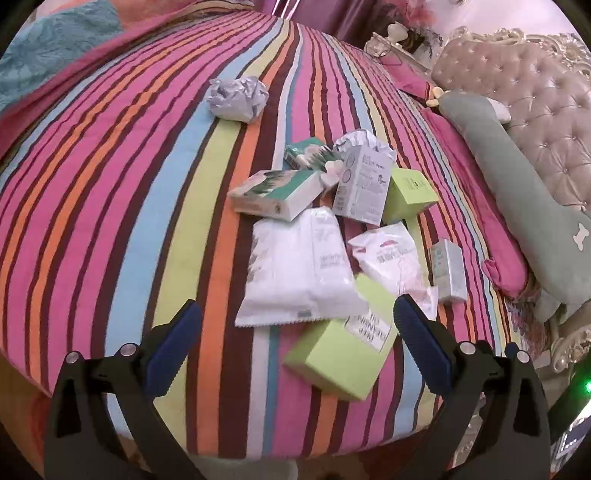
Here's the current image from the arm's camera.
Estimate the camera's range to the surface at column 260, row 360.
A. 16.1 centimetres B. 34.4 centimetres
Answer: A.
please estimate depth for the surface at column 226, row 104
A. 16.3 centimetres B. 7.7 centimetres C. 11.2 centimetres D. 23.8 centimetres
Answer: D.
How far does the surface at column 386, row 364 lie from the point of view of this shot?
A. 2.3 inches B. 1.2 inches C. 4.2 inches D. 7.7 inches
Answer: D.
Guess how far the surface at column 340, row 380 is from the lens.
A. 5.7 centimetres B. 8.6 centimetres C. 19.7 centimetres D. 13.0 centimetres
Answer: D.
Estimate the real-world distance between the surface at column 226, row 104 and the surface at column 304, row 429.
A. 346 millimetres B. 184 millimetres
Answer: A.
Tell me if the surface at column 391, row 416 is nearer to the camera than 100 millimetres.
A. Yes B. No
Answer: B.
